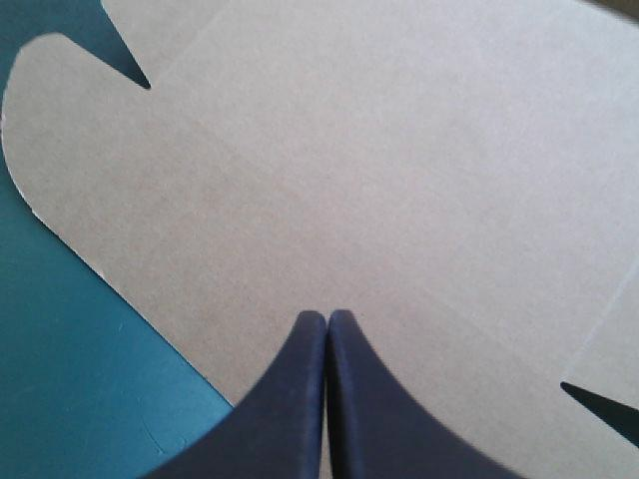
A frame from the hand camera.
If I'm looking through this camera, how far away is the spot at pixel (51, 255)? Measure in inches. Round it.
11 inches
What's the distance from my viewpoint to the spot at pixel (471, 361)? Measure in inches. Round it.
10 inches
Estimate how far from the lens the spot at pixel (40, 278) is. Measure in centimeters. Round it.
27 centimeters
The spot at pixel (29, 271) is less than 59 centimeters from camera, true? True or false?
True
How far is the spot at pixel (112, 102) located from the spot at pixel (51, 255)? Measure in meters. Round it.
0.12 meters
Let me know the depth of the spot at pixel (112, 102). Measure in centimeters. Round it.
34 centimeters
